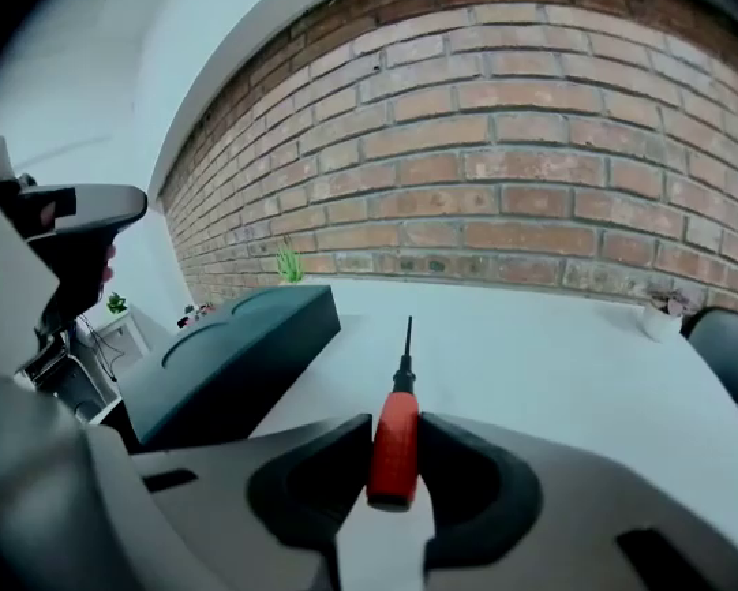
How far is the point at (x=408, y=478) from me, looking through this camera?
approximately 74 mm
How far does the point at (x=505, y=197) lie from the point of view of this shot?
approximately 274 mm
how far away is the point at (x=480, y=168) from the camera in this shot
approximately 277 mm
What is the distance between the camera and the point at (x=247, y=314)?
approximately 220 mm
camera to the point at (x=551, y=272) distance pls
approximately 270 mm
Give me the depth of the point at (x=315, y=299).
approximately 238 mm
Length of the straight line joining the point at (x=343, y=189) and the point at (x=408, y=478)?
approximately 476 mm
